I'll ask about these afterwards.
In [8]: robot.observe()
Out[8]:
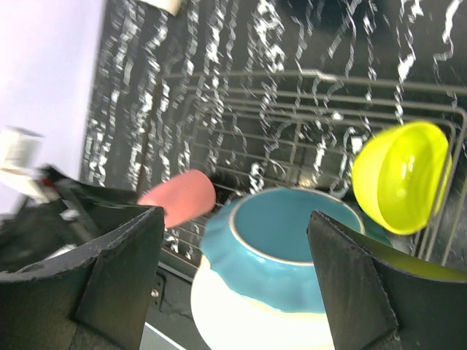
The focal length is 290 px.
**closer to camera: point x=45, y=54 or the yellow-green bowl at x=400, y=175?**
the yellow-green bowl at x=400, y=175

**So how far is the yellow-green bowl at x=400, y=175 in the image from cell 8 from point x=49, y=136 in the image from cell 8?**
75.9 cm

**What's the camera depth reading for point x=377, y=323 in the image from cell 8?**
7.5 cm

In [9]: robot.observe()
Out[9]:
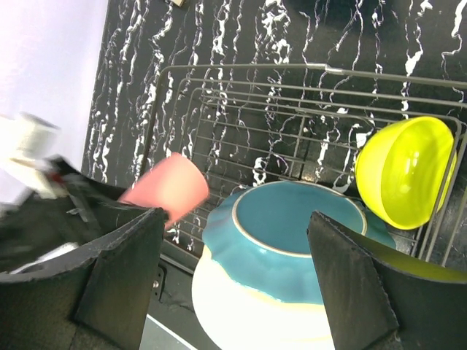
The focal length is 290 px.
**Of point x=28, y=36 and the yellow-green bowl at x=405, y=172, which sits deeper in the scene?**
point x=28, y=36

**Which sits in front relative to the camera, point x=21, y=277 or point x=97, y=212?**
point x=21, y=277

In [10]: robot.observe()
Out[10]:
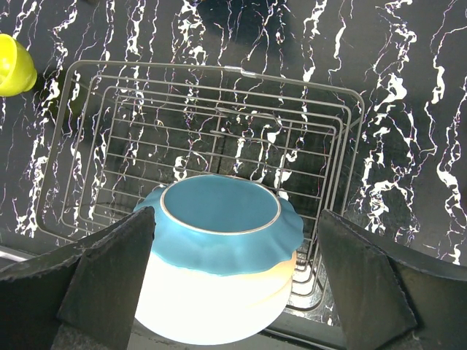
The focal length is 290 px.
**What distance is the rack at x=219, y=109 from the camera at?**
46.4 cm

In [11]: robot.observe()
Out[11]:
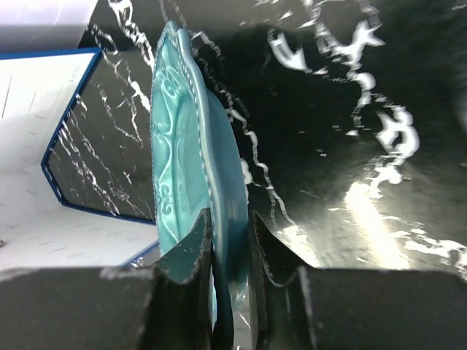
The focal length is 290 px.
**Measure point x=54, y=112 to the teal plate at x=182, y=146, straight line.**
20.0 cm

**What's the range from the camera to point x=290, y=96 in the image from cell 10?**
43.9 cm

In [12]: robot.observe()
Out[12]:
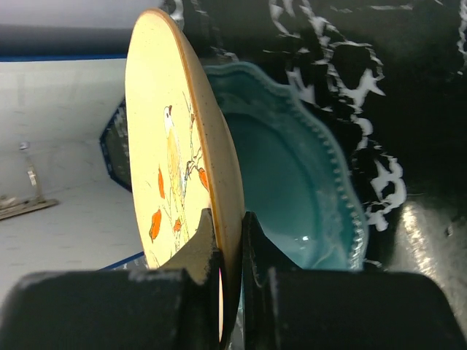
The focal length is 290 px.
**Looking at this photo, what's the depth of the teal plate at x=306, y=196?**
18.5 cm

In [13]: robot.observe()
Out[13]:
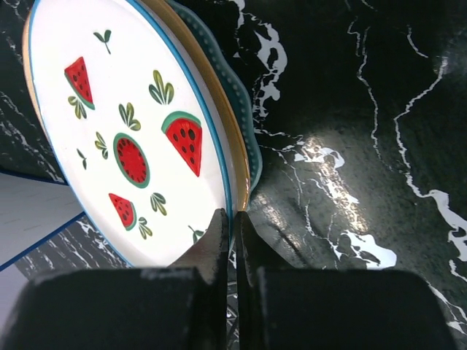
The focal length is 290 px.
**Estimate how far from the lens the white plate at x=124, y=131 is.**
18.7 cm

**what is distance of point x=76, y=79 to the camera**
19.0 cm

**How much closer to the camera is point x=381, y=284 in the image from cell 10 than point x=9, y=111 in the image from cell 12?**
21.7 cm

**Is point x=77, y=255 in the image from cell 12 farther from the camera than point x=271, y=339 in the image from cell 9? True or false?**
true

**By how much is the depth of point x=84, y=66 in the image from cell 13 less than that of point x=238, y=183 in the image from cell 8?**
30.4 cm

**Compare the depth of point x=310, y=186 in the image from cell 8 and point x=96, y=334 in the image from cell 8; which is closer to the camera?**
point x=96, y=334 in the image from cell 8

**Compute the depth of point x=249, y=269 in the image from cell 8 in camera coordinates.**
26.2 cm

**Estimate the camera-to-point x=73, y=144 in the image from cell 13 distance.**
23.2 cm

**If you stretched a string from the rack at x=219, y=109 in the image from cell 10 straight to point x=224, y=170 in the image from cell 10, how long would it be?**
9.9 cm

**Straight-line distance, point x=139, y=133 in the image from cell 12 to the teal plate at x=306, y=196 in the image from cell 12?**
14.5 cm

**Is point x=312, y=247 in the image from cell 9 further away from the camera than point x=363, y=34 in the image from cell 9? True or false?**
false

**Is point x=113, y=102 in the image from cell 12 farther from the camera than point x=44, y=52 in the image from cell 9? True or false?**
false

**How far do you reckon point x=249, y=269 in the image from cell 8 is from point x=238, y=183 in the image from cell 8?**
23.4 cm

